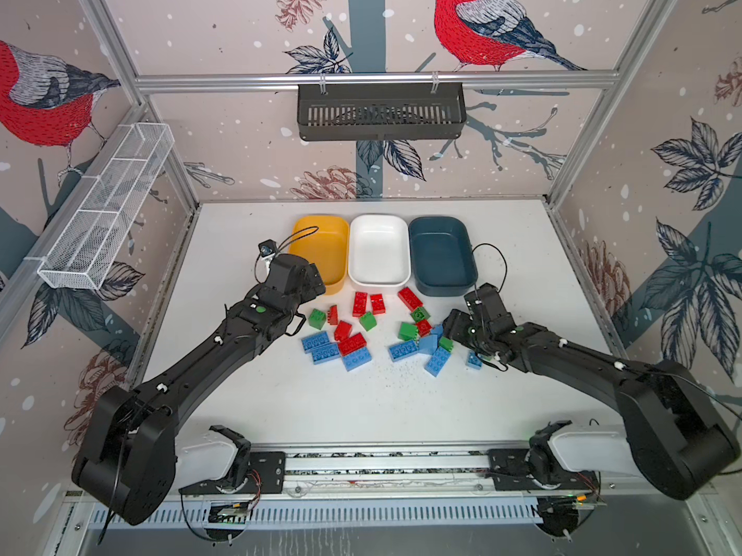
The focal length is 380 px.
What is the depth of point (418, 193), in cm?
126.0
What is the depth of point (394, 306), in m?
0.987
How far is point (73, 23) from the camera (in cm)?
78.6
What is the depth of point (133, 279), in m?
0.972
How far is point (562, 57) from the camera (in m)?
0.931
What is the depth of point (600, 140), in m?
1.046
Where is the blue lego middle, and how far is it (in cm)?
(399, 351), 89.2 cm
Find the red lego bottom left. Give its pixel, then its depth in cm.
(355, 342), 90.8 cm
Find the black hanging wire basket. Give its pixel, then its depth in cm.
(337, 112), 108.2 cm
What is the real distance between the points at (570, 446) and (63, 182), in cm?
104.6
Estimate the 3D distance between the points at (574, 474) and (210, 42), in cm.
120.8
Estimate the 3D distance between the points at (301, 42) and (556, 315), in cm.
93.3
